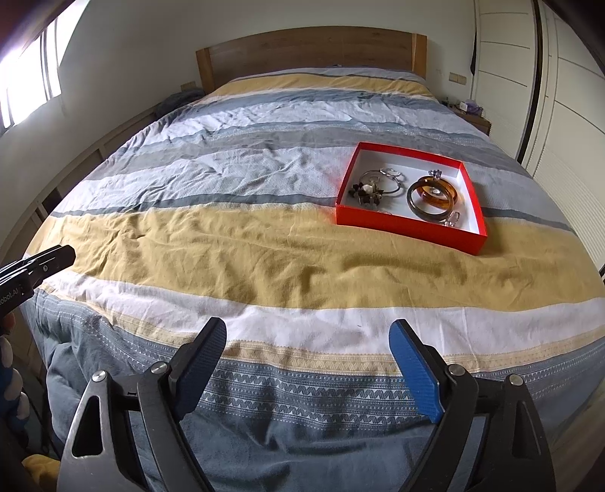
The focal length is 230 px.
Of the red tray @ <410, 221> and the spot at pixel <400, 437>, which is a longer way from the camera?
The red tray @ <410, 221>
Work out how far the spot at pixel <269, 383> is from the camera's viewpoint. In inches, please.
~7.0 inches
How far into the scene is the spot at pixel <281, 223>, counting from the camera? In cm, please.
~31.7 centimeters
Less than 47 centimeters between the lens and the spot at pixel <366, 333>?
Yes
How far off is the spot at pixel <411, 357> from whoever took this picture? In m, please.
~0.082 meters
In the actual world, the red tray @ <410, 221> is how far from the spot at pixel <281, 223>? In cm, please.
~17.0 centimeters
